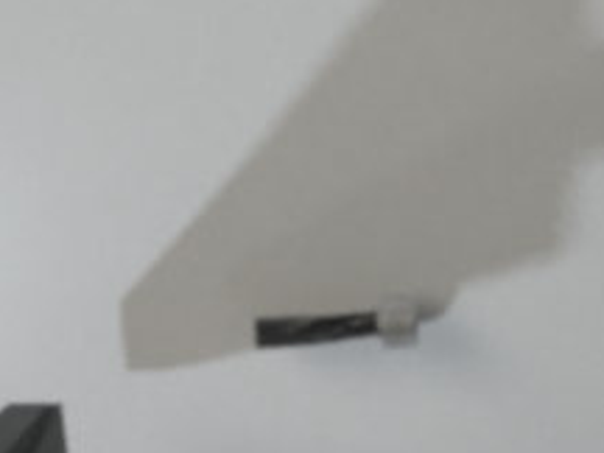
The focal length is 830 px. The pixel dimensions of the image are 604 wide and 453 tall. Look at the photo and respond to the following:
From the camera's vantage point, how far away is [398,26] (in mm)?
126

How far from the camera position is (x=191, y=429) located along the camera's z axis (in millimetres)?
156

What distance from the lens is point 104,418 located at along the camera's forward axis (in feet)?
0.51

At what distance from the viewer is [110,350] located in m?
0.15

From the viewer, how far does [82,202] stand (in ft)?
0.46

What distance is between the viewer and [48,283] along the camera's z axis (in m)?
0.15

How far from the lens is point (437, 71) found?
129mm

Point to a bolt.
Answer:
(345,322)

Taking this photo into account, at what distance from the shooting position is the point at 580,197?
0.445 feet
